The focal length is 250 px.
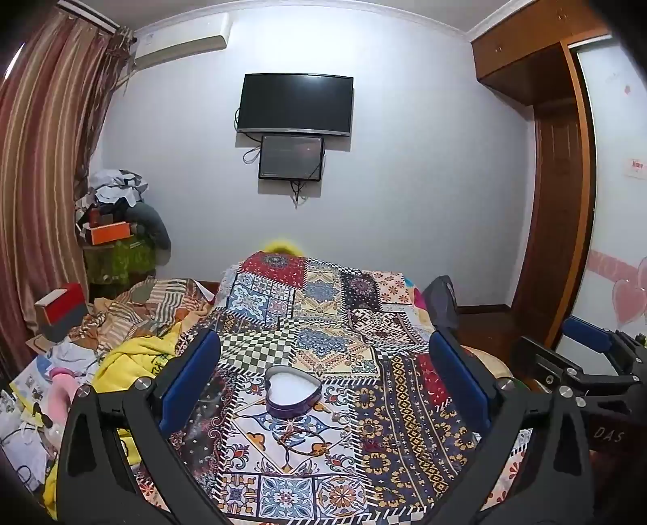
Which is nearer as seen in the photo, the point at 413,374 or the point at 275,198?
the point at 413,374

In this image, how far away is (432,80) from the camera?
1389 millimetres

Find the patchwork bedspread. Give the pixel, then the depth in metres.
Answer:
(404,404), 0.388 metres

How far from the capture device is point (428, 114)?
147.3 centimetres

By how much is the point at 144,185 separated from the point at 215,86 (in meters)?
0.86

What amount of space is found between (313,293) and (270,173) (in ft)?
3.08

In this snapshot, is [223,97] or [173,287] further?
[223,97]

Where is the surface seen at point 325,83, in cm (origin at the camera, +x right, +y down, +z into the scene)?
(0.7, -115.6, 132.7)

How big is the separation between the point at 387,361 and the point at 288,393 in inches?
8.43

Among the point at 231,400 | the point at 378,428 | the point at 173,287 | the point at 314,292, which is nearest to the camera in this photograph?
the point at 378,428

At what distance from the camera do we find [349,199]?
1.62 metres

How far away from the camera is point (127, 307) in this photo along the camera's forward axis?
78.8 centimetres

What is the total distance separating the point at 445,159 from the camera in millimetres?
1570

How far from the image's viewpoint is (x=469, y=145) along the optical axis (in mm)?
1543

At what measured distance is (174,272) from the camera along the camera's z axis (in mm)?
1684

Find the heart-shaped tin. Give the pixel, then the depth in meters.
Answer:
(292, 391), 0.375 meters

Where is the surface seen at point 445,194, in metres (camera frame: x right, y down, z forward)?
(0.889, -0.489, 1.640)

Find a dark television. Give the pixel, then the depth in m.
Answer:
(294,103), 1.358 m

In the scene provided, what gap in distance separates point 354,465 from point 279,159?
5.072ft

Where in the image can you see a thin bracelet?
(301, 437)

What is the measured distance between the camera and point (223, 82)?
1325 millimetres
